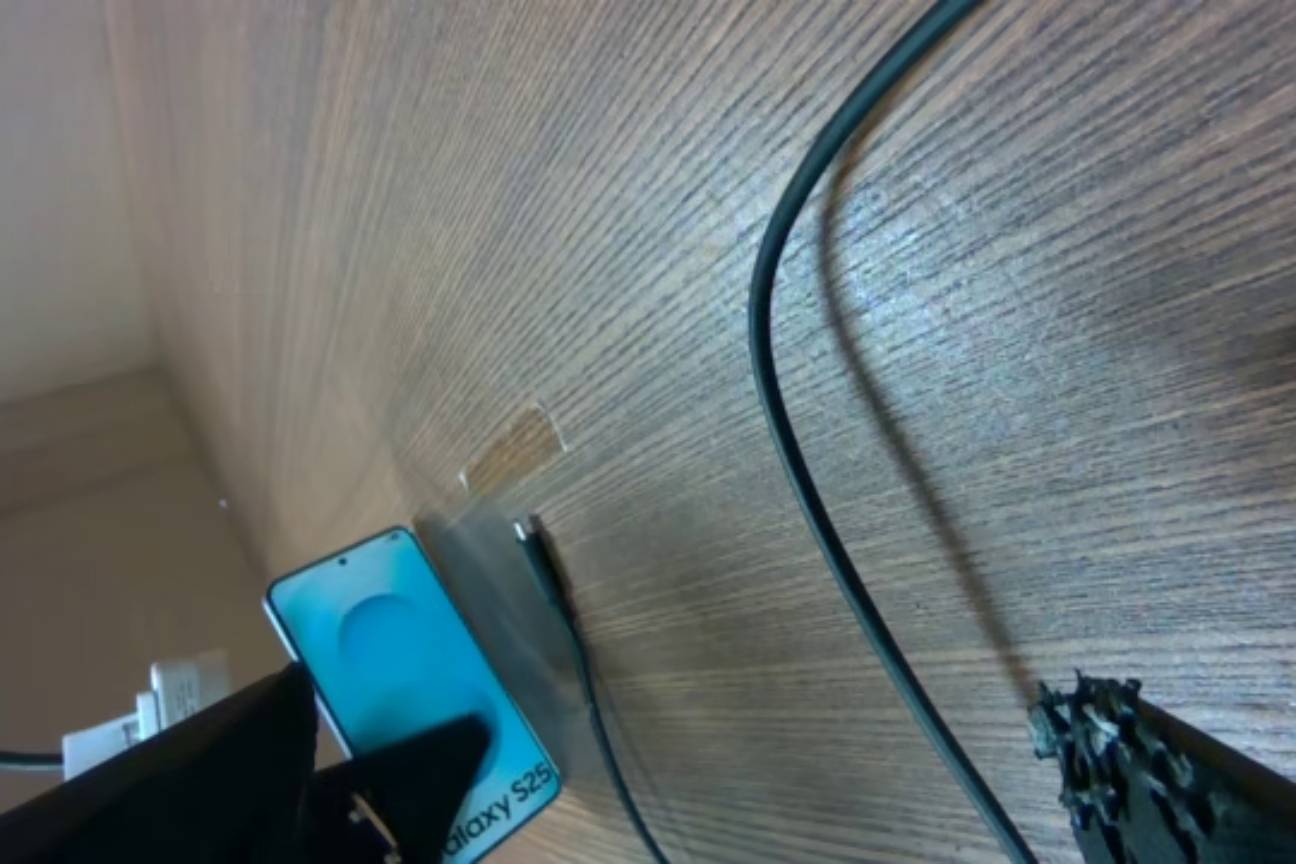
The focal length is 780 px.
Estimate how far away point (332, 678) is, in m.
0.314
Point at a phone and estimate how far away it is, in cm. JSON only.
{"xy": [370, 625], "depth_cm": 33.3}
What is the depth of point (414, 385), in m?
0.304
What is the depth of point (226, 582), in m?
0.865
